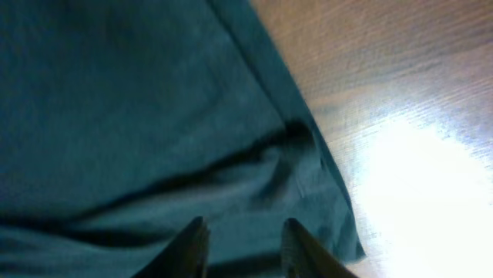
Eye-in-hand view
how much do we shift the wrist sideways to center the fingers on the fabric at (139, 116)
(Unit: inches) 3.5 inches to the left
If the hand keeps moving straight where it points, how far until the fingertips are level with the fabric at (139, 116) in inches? 5.0 inches
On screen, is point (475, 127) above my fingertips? yes
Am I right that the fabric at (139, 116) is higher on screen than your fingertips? yes
